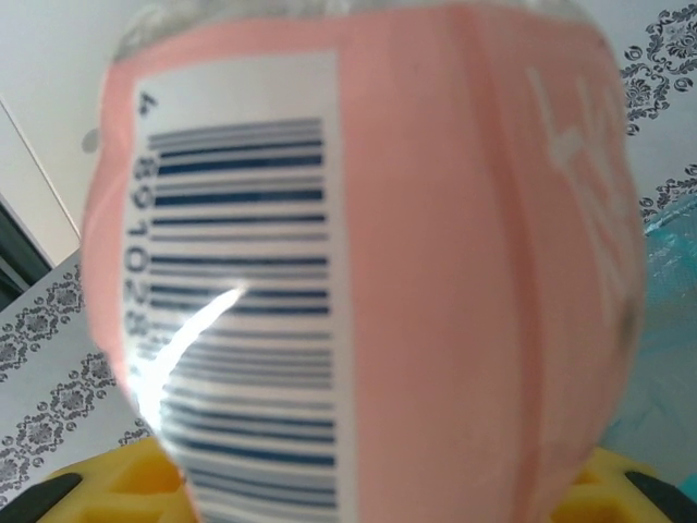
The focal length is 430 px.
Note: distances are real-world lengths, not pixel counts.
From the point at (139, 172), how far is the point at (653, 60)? approximately 50.6 cm
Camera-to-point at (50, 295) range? approximately 29.0 cm
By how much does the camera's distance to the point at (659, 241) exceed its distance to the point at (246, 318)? approximately 30.9 cm
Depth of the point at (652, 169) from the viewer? approximately 47.5 cm
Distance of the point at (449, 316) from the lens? approximately 5.5 cm
